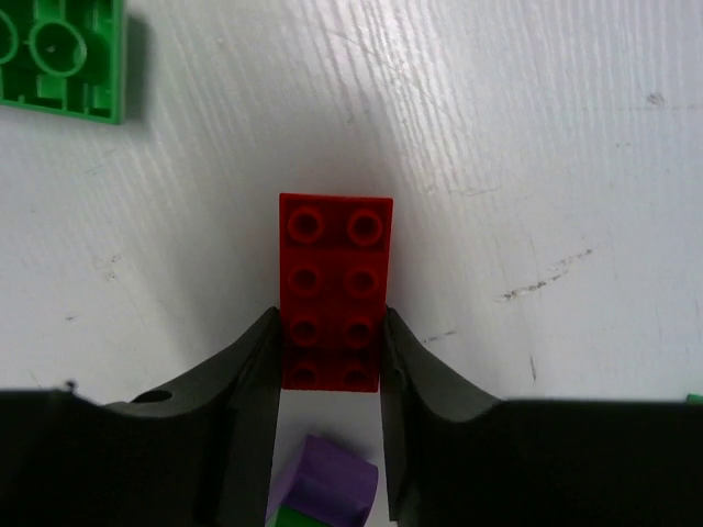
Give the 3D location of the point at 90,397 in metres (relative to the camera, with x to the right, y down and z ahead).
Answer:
(-0.098, 0.048, 0.160)

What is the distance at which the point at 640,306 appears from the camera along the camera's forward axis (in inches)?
5.97

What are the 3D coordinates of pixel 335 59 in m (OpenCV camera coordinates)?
(-0.005, -0.062, 0.126)

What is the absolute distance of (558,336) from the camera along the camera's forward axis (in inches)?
6.09

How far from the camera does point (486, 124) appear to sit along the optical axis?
5.19 inches

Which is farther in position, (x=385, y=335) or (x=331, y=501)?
(x=331, y=501)

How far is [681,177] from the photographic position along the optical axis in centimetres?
13.8

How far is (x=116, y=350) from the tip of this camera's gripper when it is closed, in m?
0.080

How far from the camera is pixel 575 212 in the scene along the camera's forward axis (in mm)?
141

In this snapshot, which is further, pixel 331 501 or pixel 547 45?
pixel 331 501

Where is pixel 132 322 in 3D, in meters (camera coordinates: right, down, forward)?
(-0.077, 0.018, 0.151)

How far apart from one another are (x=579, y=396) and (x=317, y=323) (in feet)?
0.354

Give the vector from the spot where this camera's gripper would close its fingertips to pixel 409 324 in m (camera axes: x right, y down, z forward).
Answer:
(0.027, 0.003, 0.003)

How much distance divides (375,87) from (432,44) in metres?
0.020

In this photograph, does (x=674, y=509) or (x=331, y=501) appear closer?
(x=674, y=509)

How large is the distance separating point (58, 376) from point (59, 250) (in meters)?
0.049

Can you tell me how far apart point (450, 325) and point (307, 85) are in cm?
9.3

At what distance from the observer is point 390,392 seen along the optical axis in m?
0.080

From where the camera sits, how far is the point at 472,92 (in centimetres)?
12.9

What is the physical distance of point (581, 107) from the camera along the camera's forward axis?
0.131 meters

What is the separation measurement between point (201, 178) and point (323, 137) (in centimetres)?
4.1

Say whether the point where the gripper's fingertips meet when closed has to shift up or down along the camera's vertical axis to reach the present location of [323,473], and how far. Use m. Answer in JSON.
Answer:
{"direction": "down", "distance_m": 0.056}

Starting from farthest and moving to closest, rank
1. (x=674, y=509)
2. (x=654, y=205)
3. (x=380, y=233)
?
(x=654, y=205) > (x=380, y=233) > (x=674, y=509)

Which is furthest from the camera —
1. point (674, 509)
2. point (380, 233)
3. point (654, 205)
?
point (654, 205)

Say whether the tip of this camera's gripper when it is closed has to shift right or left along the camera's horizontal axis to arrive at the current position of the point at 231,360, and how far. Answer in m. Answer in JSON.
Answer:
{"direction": "left", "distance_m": 0.021}

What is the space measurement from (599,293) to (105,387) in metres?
0.182

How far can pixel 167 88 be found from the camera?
0.418ft
